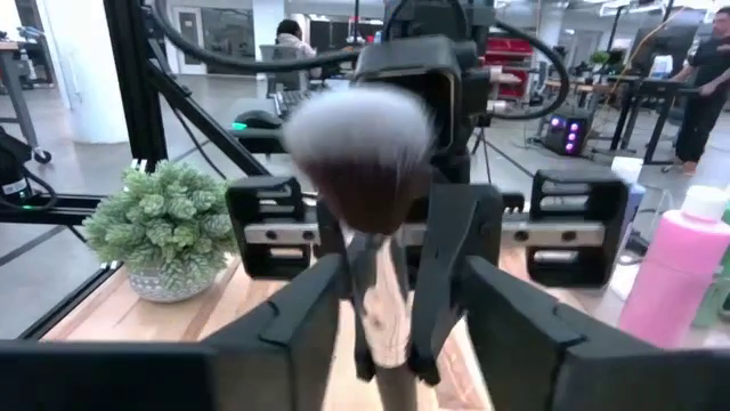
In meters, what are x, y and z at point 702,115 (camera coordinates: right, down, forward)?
(3.292, -0.889, 3.587)

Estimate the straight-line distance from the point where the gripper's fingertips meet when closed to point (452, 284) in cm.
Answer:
3.2

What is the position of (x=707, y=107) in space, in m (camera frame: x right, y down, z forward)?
(3.323, -0.960, 3.563)

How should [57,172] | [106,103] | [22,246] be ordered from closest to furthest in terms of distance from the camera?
[22,246]
[57,172]
[106,103]

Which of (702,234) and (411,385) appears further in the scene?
(702,234)

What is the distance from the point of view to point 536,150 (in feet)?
14.514

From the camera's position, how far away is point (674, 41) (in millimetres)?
3514

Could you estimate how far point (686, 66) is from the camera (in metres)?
3.519

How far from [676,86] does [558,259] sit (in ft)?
15.127

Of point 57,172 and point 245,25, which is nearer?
point 57,172

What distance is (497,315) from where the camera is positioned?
8.0 centimetres

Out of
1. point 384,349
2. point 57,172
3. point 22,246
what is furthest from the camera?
point 57,172

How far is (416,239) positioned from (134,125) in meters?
0.469

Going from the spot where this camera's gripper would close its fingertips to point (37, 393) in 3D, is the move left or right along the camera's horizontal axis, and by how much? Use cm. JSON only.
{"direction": "left", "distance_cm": 4.1}

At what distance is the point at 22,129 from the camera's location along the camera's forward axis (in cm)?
310.5

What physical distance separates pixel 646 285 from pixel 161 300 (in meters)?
0.485

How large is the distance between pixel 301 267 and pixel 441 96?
0.379ft

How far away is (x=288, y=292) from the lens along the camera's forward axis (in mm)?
78

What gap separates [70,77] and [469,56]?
4.025m

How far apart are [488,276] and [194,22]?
5033mm

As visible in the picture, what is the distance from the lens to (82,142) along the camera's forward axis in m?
3.402

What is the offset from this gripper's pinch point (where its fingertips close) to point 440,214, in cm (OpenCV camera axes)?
(2.0, -1.6, 3.9)

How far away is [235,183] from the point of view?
0.186 m

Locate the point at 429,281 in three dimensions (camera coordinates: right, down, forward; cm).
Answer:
(2.2, 2.5, 12.6)

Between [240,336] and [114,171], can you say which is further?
[114,171]

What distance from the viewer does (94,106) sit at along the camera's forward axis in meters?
3.220

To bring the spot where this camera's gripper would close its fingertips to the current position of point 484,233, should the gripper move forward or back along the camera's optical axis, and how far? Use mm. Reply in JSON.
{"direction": "forward", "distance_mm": 47}
